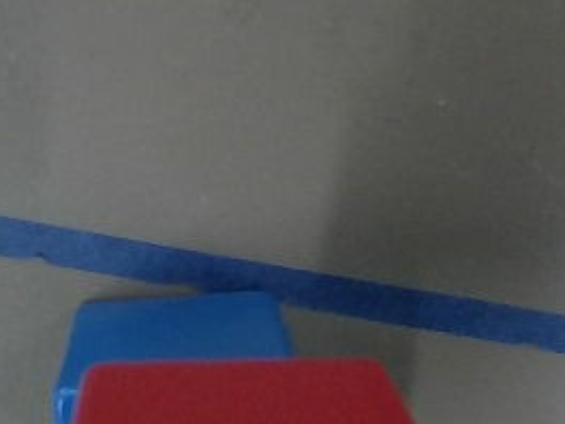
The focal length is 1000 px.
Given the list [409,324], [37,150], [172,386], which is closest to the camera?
[172,386]

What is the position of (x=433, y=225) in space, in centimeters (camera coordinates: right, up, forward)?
(3.5, -0.3, 24.2)

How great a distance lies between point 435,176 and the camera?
9.42 inches

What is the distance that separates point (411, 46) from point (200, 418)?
0.118 meters

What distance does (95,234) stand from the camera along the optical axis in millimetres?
233

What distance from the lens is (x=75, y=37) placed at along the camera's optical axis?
221 millimetres

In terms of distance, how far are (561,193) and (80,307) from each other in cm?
11.7

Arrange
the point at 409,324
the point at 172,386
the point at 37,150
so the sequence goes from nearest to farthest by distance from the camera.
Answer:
the point at 172,386
the point at 37,150
the point at 409,324

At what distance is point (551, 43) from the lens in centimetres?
23.5

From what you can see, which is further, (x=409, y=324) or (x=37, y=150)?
(x=409, y=324)

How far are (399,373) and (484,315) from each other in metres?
0.025

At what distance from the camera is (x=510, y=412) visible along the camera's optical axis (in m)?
0.257

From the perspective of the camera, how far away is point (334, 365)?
0.163 metres

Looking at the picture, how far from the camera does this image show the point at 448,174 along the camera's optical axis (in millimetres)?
240

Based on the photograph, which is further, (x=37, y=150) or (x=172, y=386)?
(x=37, y=150)

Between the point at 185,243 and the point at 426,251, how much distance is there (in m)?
0.058

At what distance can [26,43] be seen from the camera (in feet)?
0.722

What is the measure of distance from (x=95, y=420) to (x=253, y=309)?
0.287ft

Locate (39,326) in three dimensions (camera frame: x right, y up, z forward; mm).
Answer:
(-59, -28, 237)

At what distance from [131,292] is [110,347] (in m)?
0.029

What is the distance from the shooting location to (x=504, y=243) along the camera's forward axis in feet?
0.805

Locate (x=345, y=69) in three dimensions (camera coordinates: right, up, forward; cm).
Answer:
(1.4, 3.2, 23.0)

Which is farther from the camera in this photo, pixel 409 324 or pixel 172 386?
pixel 409 324
